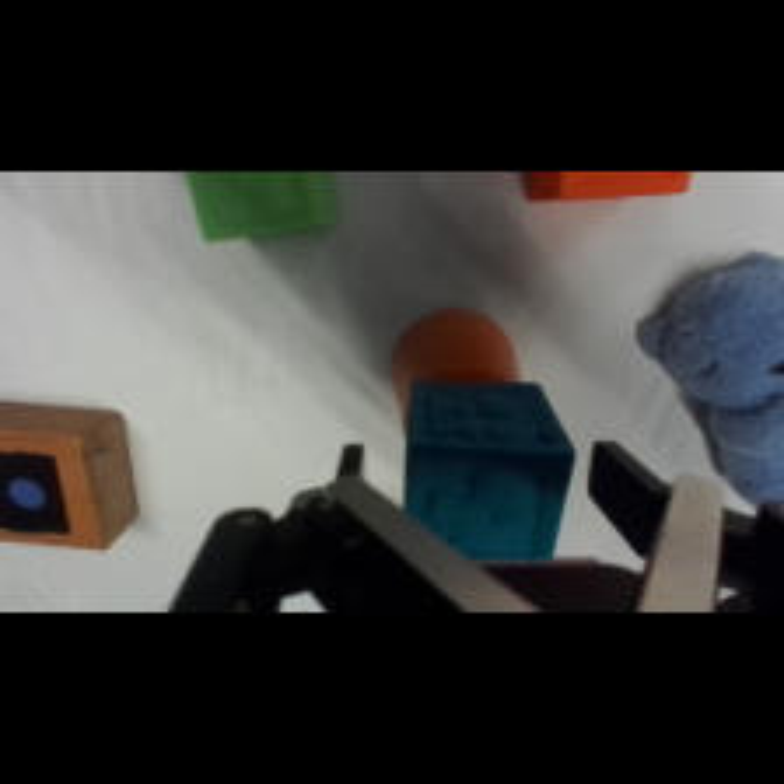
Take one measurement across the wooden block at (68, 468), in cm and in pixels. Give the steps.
Physical span ~ 8.8 cm
Edges: (68, 411), (68, 544)
Span in the image = 544 - 411 = 133 px
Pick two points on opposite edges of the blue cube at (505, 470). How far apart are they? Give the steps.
Physical span ~ 5.0 cm
Edges: (407, 470), (572, 470)
Span in the image = 572 - 407 = 165 px
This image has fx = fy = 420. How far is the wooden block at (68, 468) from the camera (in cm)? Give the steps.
Depth = focal length * physical span / span in the image = 420 * 8.8 / 133 = 27.8 cm
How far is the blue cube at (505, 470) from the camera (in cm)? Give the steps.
Depth = focal length * physical span / span in the image = 420 * 5.0 / 165 = 12.7 cm
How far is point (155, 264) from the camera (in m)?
0.25
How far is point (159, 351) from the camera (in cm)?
27.0
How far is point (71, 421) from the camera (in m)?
0.27
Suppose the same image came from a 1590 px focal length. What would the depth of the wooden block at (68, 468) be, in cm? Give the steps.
Depth = focal length * physical span / span in the image = 1590 * 8.8 / 133 = 105.2 cm
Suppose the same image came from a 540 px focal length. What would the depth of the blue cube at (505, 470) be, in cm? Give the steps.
Depth = focal length * physical span / span in the image = 540 * 5.0 / 165 = 16.4 cm
